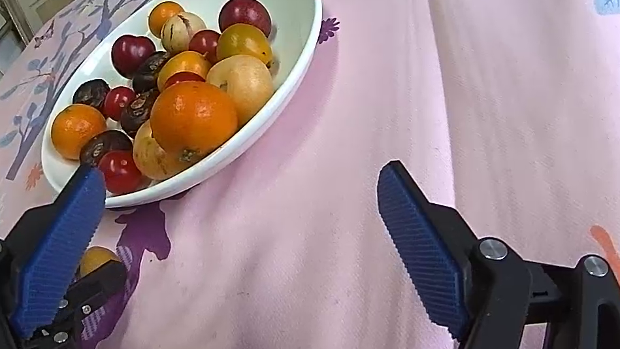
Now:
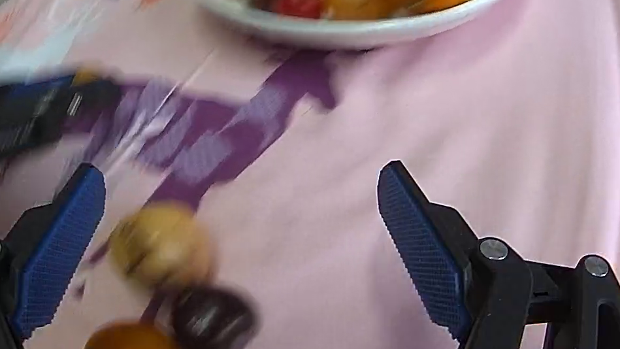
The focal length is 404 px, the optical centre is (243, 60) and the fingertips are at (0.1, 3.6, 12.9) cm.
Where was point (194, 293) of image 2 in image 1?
out of view
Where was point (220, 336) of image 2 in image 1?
out of view
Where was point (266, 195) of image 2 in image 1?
[133, 341]
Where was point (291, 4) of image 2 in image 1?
[110, 173]
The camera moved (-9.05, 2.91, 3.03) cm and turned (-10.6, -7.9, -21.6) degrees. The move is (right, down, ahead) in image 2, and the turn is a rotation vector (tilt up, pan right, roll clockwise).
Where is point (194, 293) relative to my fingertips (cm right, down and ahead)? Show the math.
Same point in image 1: out of view, so can't triangulate
Depth by eye ≈ 12.9 cm
Right of the camera ≈ -1.8 cm
Down from the camera ≈ 8.5 cm
Offset = (right, down, depth) - fingertips = (-1.8, 8.5, 12.9) - (0.1, 3.6, 12.9) = (-1.9, 4.9, 0.0) cm
Between the fingers? no
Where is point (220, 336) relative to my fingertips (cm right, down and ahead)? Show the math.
Same point in image 1: out of view, so can't triangulate
Depth by eye ≈ 11.6 cm
Right of the camera ≈ -0.8 cm
Down from the camera ≈ 9.6 cm
Offset = (right, down, depth) - fingertips = (-0.8, 9.6, 11.6) - (0.1, 3.6, 12.9) = (-0.9, 6.0, -1.3) cm
Between the fingers? no
